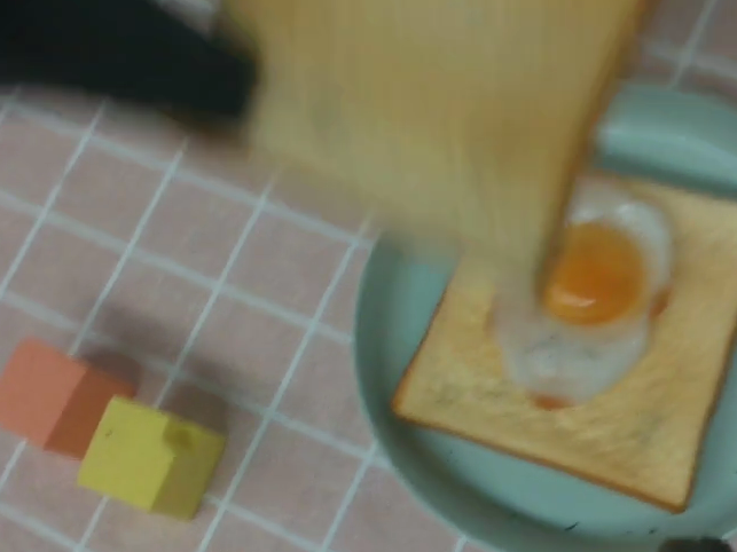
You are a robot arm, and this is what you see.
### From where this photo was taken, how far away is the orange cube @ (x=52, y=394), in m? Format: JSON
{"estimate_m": 0.412}

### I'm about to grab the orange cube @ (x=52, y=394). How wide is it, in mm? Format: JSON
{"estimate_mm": 43}

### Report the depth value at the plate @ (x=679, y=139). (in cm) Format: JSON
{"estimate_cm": 41.0}

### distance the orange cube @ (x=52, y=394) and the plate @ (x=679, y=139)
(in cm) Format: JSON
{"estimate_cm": 26.7}

